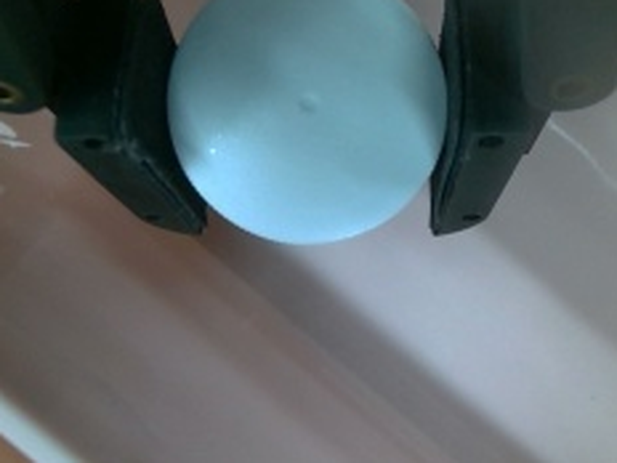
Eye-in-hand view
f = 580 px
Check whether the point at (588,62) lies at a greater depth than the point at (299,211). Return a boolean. False
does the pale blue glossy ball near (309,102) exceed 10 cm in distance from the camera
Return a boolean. False
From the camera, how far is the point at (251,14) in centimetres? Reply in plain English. From the lens, the point at (251,14) is about 8.1 cm away.
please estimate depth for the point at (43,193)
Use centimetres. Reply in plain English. Measured from the camera, the point at (43,193) is 19.5 cm away.
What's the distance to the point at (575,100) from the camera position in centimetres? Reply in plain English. Looking through the camera, the point at (575,100) is about 6.8 cm away.
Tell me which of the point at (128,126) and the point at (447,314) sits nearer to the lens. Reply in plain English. Comparing how far the point at (128,126) and the point at (447,314) are from the camera, the nearer is the point at (128,126).
